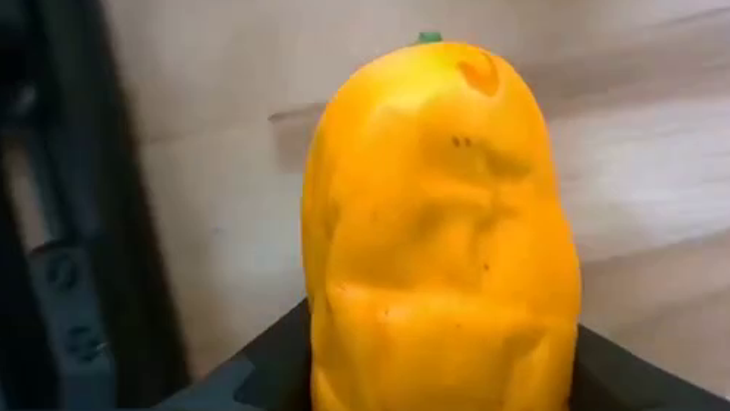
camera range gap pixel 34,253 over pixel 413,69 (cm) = 5.3
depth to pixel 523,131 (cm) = 7.4
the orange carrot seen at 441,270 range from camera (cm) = 6.9
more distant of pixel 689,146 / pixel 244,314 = pixel 244,314
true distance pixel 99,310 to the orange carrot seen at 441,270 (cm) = 9.7
